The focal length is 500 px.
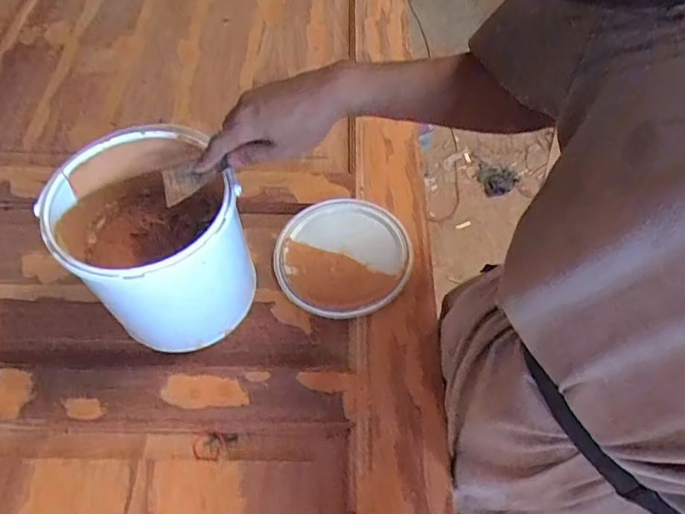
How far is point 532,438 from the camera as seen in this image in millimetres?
417

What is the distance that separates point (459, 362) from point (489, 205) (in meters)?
1.504

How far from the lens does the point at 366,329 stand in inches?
23.74

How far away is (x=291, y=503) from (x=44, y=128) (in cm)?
78.7

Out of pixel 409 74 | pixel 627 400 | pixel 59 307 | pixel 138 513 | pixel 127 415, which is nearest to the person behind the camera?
pixel 627 400

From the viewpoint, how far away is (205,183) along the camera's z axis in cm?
50.4

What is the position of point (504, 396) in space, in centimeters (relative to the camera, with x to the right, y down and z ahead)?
(14.2, 12.2, 43.9)

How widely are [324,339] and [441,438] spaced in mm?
174

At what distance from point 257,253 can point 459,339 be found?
0.303m

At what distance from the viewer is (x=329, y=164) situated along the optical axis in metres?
0.746

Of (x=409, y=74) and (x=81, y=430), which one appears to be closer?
(x=409, y=74)

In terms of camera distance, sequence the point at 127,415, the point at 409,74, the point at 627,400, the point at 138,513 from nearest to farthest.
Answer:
1. the point at 627,400
2. the point at 409,74
3. the point at 138,513
4. the point at 127,415

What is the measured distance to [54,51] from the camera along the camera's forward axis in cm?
93.4

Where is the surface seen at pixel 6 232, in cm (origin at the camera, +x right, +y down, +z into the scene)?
(-46.7, -3.4, 69.6)

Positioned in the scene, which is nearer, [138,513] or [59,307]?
[138,513]

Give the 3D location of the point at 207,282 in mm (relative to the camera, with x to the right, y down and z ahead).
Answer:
(-136, 26, 505)

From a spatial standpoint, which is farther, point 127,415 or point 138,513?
point 127,415

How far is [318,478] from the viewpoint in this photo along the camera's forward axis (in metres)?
0.526

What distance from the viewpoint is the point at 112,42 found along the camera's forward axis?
2.996 feet

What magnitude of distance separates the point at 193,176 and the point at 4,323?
341 mm

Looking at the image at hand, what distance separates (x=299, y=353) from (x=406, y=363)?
12.8cm

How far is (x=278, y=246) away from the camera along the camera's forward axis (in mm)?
672

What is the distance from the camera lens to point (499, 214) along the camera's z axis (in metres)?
1.909
